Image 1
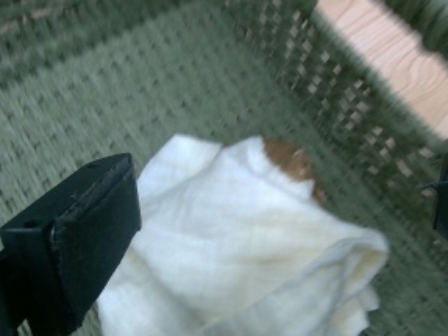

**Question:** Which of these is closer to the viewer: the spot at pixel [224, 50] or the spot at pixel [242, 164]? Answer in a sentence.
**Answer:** Out of the spot at pixel [224, 50] and the spot at pixel [242, 164], closest to the camera is the spot at pixel [242, 164].

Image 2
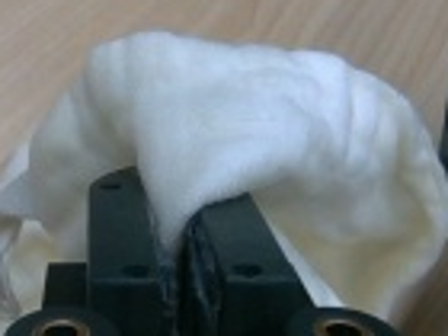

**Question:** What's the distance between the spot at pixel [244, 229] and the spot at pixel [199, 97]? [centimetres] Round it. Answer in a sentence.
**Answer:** The spot at pixel [244, 229] and the spot at pixel [199, 97] are 3 cm apart.

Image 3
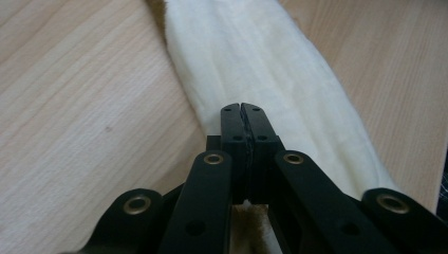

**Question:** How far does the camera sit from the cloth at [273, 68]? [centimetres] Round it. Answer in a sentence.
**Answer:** From the viewpoint of this photo, the cloth at [273, 68] is 13 cm away.

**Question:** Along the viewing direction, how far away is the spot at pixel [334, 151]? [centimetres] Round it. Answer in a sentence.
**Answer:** The range from the camera to the spot at pixel [334, 151] is 11 cm.

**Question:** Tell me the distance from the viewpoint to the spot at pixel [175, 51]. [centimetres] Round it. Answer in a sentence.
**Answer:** The spot at pixel [175, 51] appears at a camera distance of 12 cm.

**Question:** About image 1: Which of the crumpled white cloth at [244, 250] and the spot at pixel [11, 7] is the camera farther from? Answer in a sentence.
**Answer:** Between the crumpled white cloth at [244, 250] and the spot at pixel [11, 7], the greater distance from the camera belongs to the spot at pixel [11, 7].

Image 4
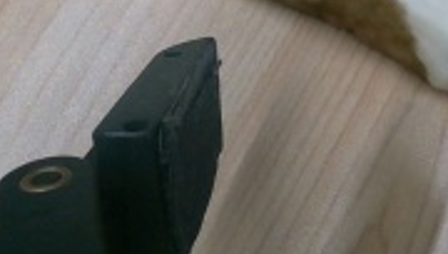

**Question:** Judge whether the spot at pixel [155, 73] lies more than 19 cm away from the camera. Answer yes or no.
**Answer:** no

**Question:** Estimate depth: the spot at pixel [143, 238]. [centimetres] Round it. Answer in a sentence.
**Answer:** From where the picture was taken, the spot at pixel [143, 238] is about 8 cm away.

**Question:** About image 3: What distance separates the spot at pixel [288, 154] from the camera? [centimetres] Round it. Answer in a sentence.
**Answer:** As far as I can tell, the spot at pixel [288, 154] is 8 cm from the camera.

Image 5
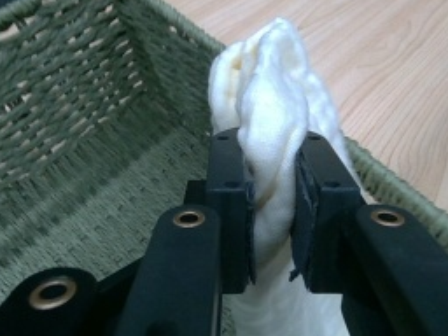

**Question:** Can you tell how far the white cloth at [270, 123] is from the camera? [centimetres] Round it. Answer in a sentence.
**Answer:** The white cloth at [270, 123] has a depth from the camera of 10 cm.

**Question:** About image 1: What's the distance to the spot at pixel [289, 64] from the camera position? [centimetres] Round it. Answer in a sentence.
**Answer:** The spot at pixel [289, 64] lies at roughly 20 cm from the camera.

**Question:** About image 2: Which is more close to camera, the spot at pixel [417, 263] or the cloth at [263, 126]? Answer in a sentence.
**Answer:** Comparing the spot at pixel [417, 263] with the cloth at [263, 126], the nearer to the camera is the cloth at [263, 126].

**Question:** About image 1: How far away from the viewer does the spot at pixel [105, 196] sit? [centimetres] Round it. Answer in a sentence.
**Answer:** The spot at pixel [105, 196] sits 8 cm from the camera.

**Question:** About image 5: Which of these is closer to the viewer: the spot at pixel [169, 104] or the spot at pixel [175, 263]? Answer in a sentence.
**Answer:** Looking at the spot at pixel [169, 104] and the spot at pixel [175, 263], what sits nearer the lens is the spot at pixel [175, 263].

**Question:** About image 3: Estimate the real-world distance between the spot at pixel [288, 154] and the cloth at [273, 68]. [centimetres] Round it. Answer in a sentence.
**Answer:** The Euclidean distance from the spot at pixel [288, 154] to the cloth at [273, 68] measures 6 cm.

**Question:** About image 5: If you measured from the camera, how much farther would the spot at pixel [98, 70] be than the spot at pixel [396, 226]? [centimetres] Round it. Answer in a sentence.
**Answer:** The range offset of the spot at pixel [98, 70] beyond the spot at pixel [396, 226] is 17 cm.

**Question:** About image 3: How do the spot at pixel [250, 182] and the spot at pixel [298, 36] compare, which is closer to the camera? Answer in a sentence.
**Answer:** Of the spot at pixel [250, 182] and the spot at pixel [298, 36], the lower depth value goes to the spot at pixel [250, 182].

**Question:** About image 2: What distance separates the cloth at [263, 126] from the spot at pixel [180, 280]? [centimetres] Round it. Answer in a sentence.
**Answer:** The direct distance between the cloth at [263, 126] and the spot at pixel [180, 280] works out to 3 cm.

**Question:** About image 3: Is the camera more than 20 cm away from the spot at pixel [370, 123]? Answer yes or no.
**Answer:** no

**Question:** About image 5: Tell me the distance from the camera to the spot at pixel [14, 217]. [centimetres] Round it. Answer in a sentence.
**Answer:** The camera sees the spot at pixel [14, 217] at a depth of 25 cm.

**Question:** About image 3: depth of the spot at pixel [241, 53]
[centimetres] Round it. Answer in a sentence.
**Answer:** The camera's distance to the spot at pixel [241, 53] comes out to 12 cm.

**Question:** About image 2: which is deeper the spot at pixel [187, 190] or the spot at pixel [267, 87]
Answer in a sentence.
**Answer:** Measured from the camera, the farther of the spot at pixel [187, 190] and the spot at pixel [267, 87] is the spot at pixel [267, 87].

